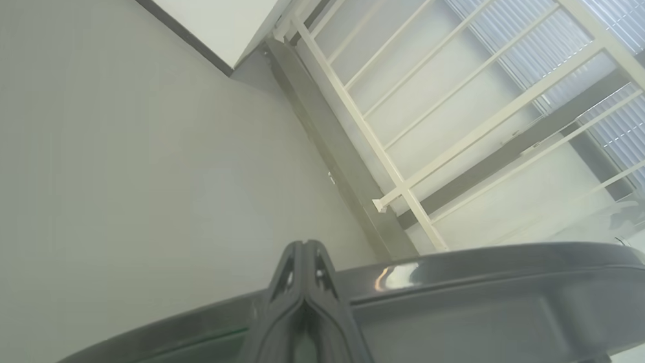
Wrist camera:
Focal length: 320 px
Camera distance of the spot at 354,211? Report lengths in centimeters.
~118.0 centimeters
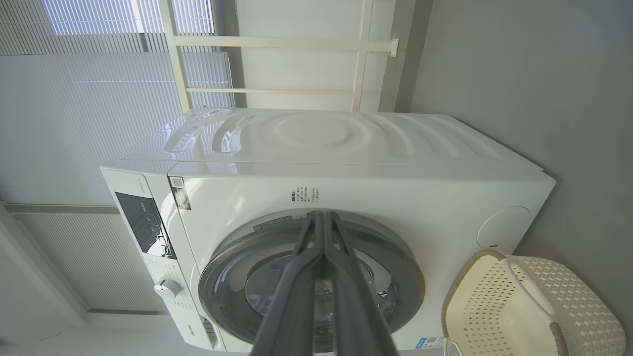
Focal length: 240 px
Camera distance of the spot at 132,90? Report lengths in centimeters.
~107.5 centimeters
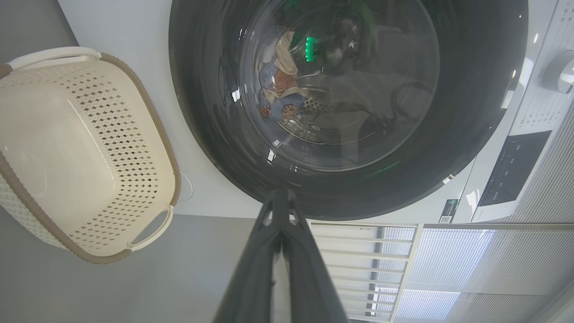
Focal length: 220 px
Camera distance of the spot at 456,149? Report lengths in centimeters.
~29.9 centimeters
